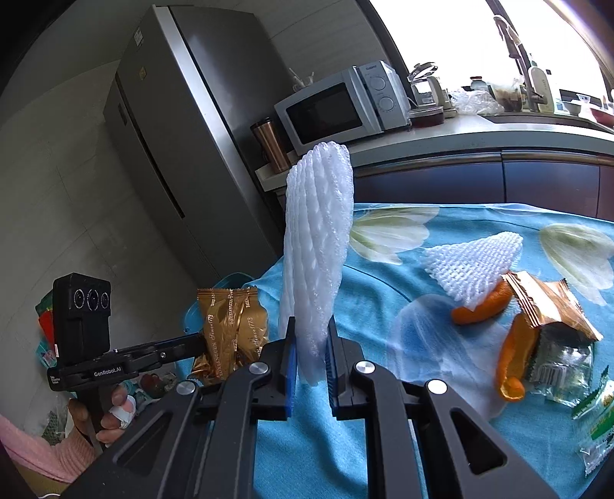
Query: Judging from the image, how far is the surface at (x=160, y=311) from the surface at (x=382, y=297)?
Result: 152.2 cm
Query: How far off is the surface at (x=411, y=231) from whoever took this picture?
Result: 32.1 cm
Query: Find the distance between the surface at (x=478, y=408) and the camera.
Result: 11.3 cm
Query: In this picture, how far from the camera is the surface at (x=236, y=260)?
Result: 101.9 cm
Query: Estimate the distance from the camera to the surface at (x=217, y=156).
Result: 67.3 cm
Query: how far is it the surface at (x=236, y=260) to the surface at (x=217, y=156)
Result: 48.1 cm
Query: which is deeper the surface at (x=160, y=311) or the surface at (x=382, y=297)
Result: the surface at (x=160, y=311)
